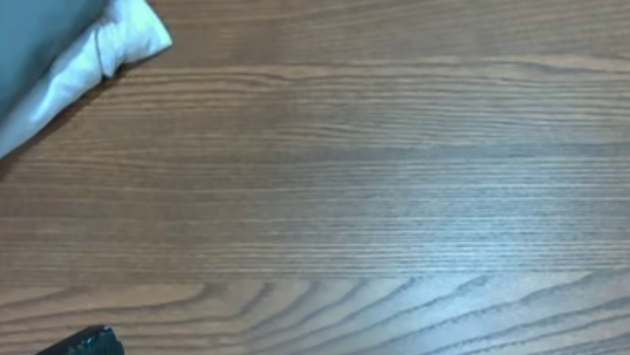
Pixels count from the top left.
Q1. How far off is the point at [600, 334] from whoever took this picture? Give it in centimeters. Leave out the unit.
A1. 32.0

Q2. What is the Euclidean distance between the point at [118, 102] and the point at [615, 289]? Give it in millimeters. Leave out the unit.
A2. 371

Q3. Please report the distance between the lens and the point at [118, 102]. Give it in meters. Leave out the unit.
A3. 0.414

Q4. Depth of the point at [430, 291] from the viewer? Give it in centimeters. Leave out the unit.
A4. 34.2

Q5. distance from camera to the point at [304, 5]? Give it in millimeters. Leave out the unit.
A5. 424

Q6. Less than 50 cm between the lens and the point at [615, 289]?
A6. yes

